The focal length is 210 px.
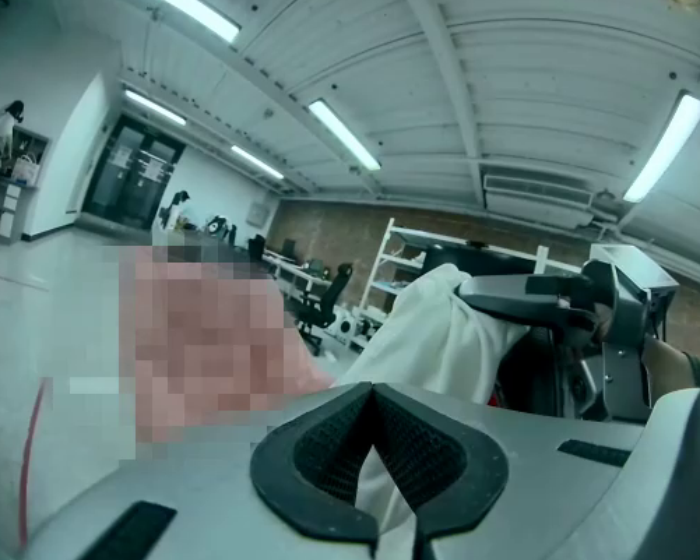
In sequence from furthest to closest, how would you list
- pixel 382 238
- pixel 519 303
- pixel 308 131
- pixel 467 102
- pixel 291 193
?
pixel 291 193
pixel 382 238
pixel 308 131
pixel 467 102
pixel 519 303

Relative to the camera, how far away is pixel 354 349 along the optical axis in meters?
2.967

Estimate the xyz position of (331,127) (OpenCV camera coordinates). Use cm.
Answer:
(-23.2, -171.7, 209.7)

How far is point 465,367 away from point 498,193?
112.14 inches

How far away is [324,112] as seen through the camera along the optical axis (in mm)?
1875

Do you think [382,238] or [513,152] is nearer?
[513,152]

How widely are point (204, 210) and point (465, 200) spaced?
558.1 centimetres

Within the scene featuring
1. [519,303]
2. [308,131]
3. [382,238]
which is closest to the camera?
[519,303]

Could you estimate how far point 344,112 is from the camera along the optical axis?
2.248 metres

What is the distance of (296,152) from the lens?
3725mm

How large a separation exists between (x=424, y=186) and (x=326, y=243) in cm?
236.1

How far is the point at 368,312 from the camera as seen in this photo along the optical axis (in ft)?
9.630

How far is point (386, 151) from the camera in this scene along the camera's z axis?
276.7 centimetres

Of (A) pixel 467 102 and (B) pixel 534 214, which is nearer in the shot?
(A) pixel 467 102

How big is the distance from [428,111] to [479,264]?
1.724 m

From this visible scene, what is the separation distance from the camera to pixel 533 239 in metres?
2.277

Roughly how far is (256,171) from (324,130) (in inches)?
109.90

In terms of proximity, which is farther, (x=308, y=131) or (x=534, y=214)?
(x=308, y=131)

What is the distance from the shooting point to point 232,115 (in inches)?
114.09

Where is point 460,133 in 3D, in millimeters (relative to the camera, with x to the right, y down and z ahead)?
(1187, -1641, 1880)

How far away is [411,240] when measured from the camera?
315.6 cm

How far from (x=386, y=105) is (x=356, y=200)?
2.374m

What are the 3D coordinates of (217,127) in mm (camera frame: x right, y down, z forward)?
(-2539, -2836, 3173)
